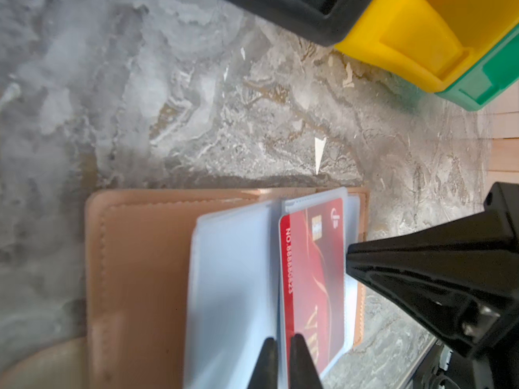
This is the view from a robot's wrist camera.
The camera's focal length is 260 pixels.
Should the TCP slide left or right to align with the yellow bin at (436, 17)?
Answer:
Right, judging by the image.
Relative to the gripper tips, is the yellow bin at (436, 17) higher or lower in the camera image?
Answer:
The yellow bin at (436, 17) is higher in the camera image.
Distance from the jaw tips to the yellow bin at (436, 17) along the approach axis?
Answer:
About 8.4 centimeters along the axis.
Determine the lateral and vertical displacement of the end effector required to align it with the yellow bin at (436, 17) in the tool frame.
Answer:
It's 7.2 centimeters right and 10.3 centimeters up.
